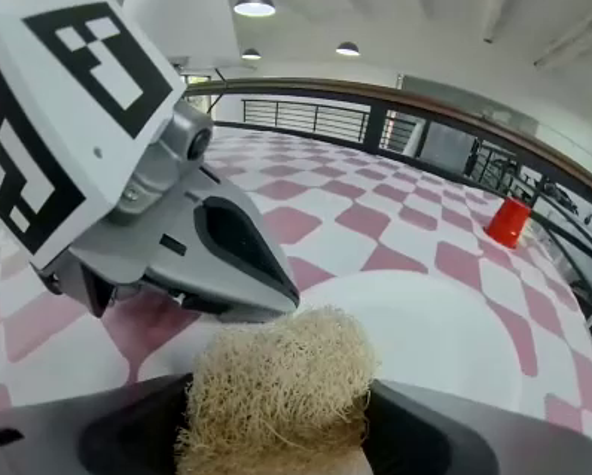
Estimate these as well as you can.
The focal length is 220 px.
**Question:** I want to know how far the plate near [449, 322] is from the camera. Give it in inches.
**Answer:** roughly 6.6 inches

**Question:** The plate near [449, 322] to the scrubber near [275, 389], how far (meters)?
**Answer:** roughly 0.179 meters

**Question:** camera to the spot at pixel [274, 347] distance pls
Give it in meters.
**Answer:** roughly 0.079 meters

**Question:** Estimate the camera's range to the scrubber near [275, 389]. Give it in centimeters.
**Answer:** roughly 6.3 centimeters

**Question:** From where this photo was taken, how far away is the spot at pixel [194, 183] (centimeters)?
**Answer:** roughly 12.7 centimeters

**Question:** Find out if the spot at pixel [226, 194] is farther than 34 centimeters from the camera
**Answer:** no

